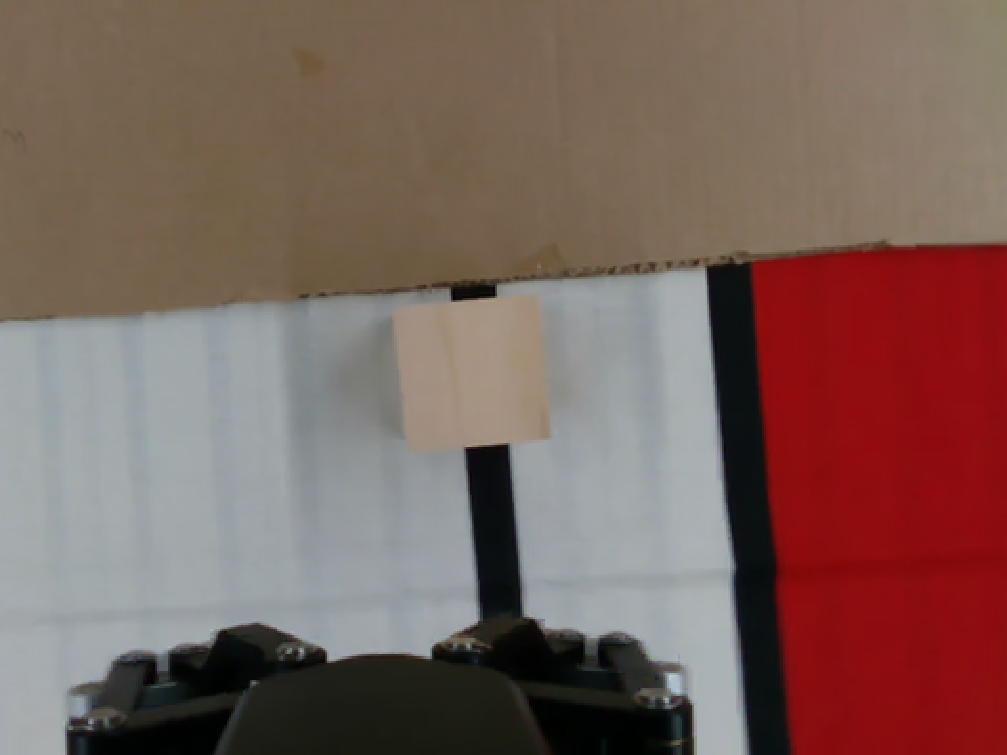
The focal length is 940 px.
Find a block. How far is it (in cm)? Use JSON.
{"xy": [468, 342], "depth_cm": 38.9}
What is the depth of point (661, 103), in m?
0.433
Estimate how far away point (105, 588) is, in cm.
44.8
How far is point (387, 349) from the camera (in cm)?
44.3
